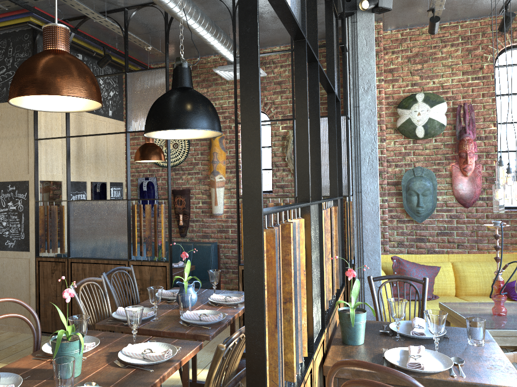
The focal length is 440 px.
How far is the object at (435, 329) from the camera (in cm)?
198.4
